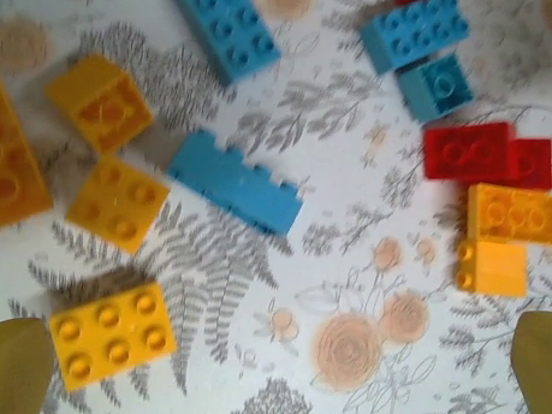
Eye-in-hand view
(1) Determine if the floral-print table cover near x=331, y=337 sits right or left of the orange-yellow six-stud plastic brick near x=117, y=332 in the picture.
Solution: right
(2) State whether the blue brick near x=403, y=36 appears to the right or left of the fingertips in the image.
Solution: right
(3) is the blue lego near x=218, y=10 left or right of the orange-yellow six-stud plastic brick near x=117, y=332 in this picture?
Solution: right
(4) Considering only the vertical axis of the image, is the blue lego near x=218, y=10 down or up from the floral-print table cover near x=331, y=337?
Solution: up
